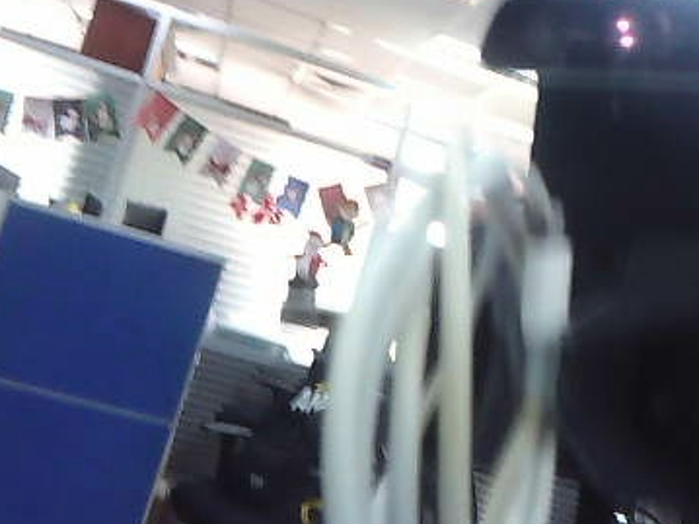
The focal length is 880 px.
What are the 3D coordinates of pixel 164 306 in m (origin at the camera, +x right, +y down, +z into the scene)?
(-0.490, 0.118, 2.370)

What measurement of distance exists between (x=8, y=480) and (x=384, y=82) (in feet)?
10.909

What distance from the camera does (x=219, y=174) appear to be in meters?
4.378

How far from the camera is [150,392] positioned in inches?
91.83

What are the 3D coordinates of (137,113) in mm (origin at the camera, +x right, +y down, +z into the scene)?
(-1019, -713, 4265)

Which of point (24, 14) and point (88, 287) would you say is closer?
point (88, 287)

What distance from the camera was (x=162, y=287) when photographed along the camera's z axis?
2.378m

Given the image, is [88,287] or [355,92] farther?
[355,92]

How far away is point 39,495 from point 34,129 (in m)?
2.322

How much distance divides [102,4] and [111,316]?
8.235ft

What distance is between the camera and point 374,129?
4.932 meters

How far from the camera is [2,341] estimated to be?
88.31 inches

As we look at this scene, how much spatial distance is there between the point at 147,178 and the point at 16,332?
208.9 centimetres

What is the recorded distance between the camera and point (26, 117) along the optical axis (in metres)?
4.085

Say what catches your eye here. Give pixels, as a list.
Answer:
- white charging cable (433, 421)

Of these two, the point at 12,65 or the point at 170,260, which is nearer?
the point at 170,260

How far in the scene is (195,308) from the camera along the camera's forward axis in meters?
2.397

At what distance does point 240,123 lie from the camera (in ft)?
14.922
